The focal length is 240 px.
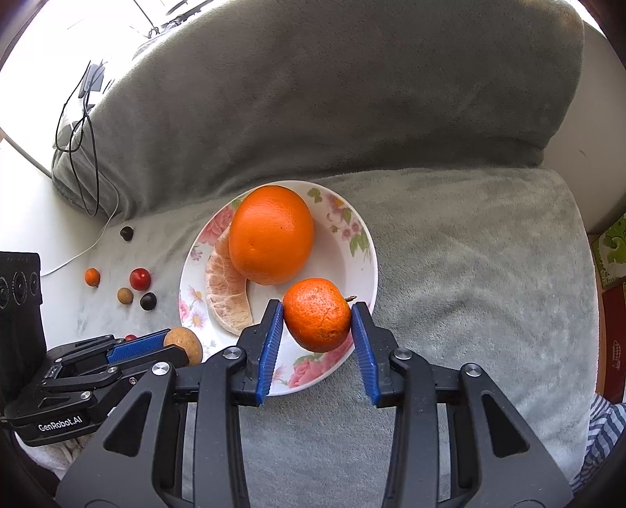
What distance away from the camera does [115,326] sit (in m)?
0.269

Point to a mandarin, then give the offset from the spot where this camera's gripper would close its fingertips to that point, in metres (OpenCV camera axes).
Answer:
[317, 314], offset (0.000, -0.004, -0.018)

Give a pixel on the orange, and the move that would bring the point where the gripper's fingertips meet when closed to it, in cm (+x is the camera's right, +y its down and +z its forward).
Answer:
[270,234], offset (-3.0, -4.4, 2.8)

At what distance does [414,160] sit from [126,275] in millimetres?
429

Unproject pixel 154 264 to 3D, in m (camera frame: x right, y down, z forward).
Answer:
(-0.219, 0.025, 0.278)

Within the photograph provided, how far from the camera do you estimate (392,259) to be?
18.4 centimetres

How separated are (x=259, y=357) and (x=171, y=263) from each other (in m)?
0.248

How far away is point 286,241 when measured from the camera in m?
0.159

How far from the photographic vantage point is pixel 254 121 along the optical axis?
8.07 inches

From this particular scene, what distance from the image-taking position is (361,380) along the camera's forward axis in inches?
6.10

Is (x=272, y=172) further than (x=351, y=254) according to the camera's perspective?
Yes

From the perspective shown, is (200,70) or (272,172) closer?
(200,70)

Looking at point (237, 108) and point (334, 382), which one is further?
point (237, 108)

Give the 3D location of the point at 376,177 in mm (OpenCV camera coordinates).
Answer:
(59, -66, 220)

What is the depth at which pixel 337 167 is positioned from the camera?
0.783ft

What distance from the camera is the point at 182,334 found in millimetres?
130

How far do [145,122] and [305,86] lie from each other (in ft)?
0.608

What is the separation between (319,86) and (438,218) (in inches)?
5.79

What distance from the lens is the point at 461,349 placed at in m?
0.140
